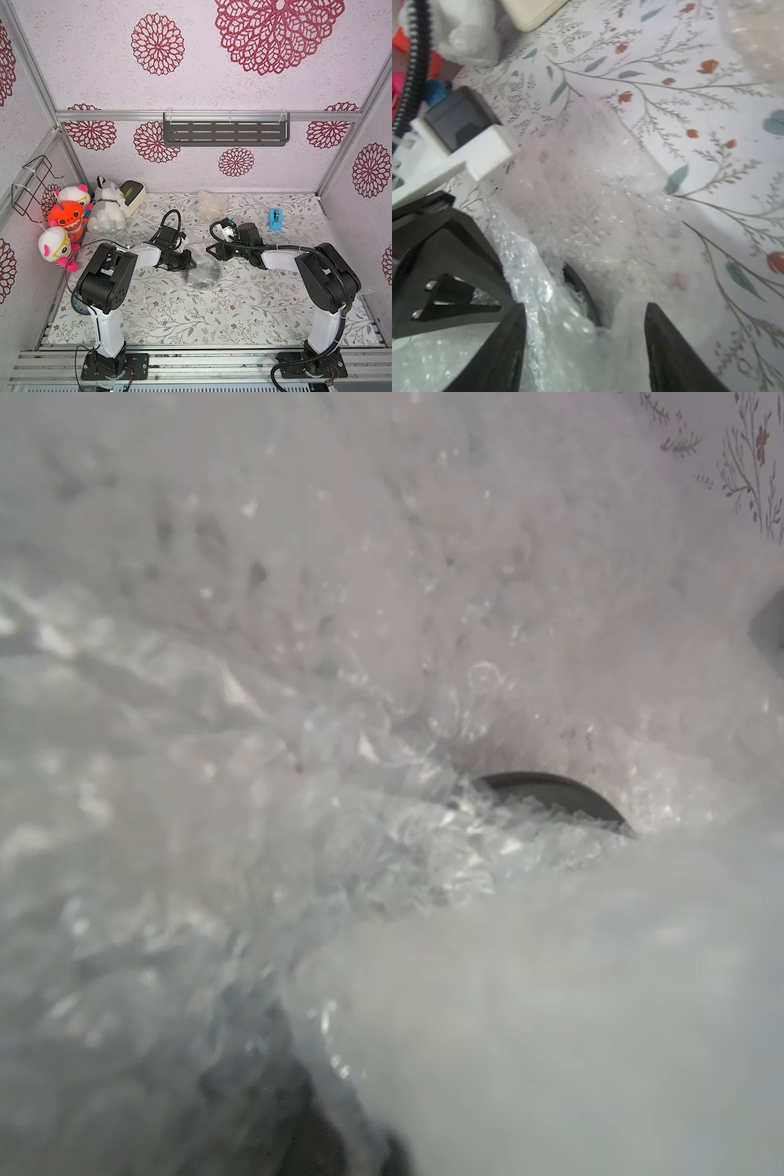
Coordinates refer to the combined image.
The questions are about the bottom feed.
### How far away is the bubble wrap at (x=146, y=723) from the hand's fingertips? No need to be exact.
3 inches

